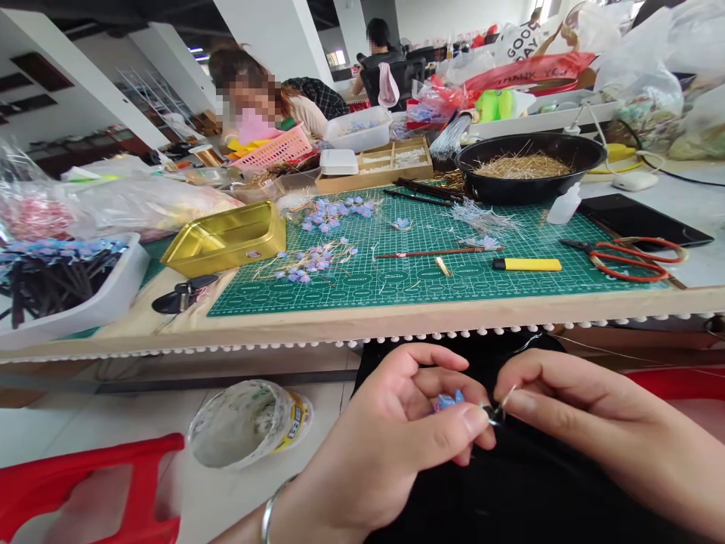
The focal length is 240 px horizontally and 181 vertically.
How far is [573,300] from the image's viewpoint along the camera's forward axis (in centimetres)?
25.3

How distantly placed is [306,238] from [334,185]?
0.800 feet

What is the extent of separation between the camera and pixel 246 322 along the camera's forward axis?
35.8cm

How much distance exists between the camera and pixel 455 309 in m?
0.286

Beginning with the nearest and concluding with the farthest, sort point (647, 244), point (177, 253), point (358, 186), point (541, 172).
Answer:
1. point (647, 244)
2. point (541, 172)
3. point (177, 253)
4. point (358, 186)

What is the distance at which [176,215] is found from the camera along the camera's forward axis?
23.10 inches

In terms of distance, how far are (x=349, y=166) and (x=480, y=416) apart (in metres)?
0.631

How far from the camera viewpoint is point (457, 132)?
0.481 meters

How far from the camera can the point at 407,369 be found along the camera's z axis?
0.509 feet

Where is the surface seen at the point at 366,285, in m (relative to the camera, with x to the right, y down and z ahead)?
(0.008, 0.027, 0.351)

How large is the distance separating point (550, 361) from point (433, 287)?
0.199 metres

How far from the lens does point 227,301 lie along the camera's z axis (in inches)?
15.89

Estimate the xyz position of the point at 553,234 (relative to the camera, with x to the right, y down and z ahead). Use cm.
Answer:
(29.6, -7.7, 33.7)

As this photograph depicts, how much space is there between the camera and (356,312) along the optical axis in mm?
312

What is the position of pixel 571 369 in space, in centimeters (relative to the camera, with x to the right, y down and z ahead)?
(11.2, 6.9, 11.5)

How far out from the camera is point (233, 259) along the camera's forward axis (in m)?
0.479

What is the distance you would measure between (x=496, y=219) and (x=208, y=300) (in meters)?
0.515

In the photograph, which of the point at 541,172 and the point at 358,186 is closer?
the point at 541,172

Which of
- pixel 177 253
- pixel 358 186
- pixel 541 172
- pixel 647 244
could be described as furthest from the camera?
pixel 358 186

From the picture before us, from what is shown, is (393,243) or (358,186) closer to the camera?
(393,243)

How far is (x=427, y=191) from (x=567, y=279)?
1.223 feet

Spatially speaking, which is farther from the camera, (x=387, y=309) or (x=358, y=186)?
(x=358, y=186)

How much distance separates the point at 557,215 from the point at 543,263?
133mm
